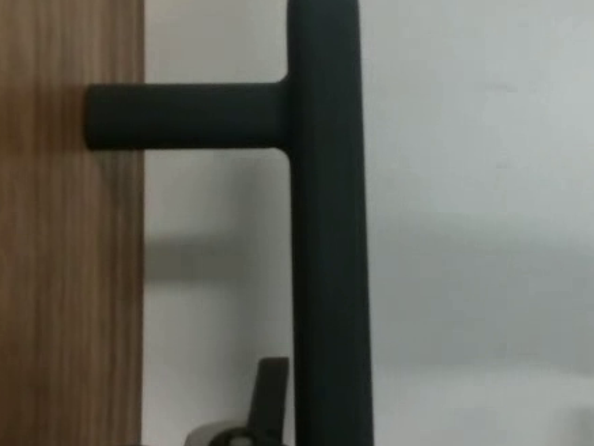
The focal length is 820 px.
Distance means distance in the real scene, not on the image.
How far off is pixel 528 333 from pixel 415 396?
0.037 m

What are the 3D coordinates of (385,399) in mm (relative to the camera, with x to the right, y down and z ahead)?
(25, 50, 233)

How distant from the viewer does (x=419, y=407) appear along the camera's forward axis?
0.760ft

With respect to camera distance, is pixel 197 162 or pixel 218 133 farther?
pixel 197 162

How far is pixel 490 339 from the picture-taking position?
23.3cm

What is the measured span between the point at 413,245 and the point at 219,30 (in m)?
0.089

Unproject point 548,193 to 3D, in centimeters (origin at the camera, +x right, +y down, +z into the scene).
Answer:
(7.3, -0.9, 23.7)

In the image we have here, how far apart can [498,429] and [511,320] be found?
0.101ft

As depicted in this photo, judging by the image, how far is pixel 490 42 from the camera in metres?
0.244

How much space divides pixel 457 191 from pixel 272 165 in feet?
0.182

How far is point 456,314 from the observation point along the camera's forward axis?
235 mm

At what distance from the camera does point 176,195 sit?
0.813 feet

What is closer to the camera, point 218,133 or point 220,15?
point 218,133

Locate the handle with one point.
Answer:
(330, 249)

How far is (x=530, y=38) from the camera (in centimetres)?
24.3

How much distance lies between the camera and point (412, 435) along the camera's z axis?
23.1 centimetres

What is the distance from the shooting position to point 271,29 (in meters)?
0.253
